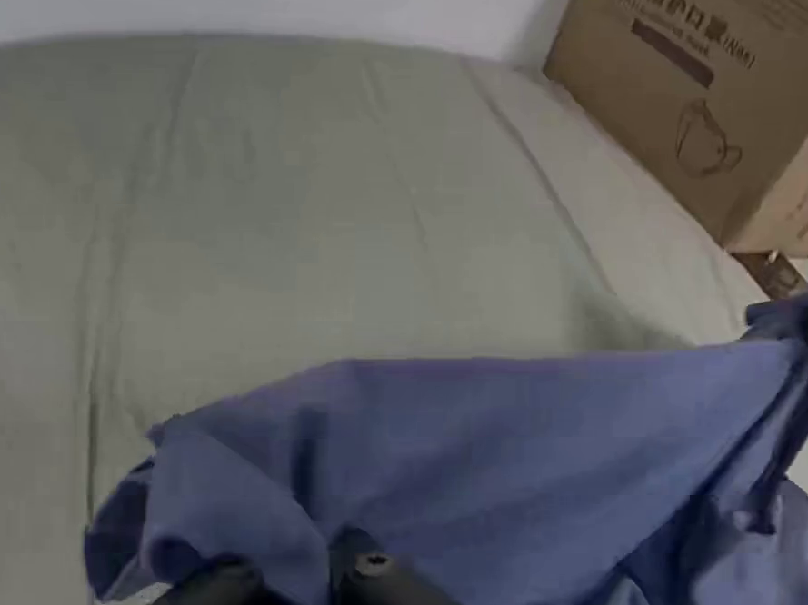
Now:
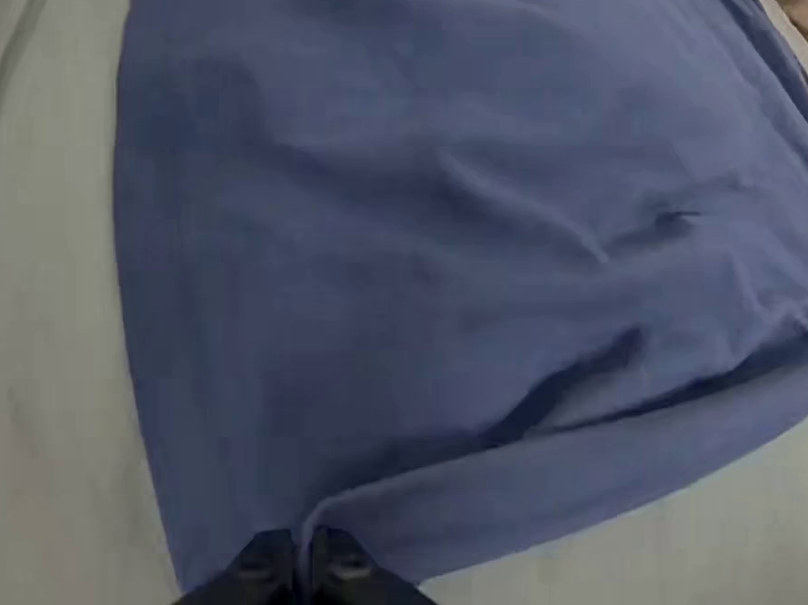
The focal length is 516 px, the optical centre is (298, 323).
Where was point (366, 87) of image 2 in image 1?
out of view
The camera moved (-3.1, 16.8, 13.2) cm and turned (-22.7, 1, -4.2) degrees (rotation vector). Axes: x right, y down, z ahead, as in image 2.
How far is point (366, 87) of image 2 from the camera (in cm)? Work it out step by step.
Match in image 1: out of view, so can't triangulate
Estimated depth: about 16.5 cm
